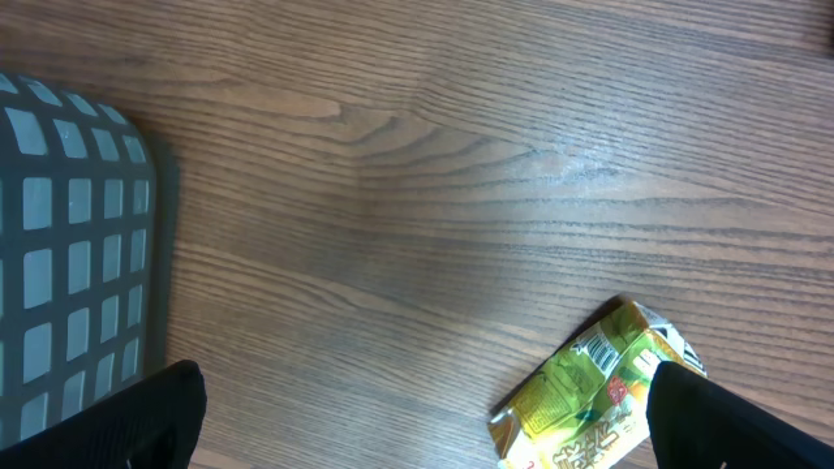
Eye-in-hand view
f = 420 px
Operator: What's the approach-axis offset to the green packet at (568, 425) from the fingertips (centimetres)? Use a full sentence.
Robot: The approach depth from the fingertips to the green packet at (568, 425) is about 10.9cm.
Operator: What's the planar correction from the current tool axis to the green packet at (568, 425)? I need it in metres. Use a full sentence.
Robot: To center the green packet at (568, 425) on the tool axis, the gripper moves 0.092m right and 0.144m down.
